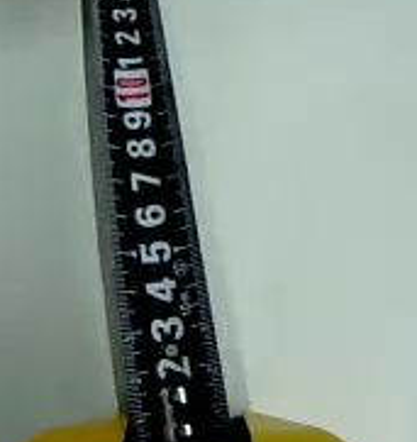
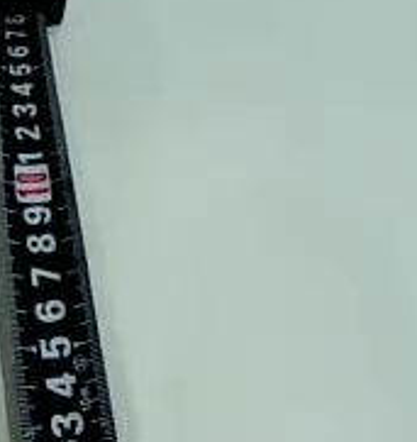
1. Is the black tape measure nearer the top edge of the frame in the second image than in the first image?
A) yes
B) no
B)
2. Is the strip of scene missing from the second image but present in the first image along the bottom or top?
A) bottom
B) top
A)
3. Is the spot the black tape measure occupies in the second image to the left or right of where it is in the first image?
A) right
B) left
B)
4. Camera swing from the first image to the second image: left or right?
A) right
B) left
A)
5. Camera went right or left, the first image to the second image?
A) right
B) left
A)
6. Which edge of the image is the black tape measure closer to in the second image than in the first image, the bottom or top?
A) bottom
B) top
A)
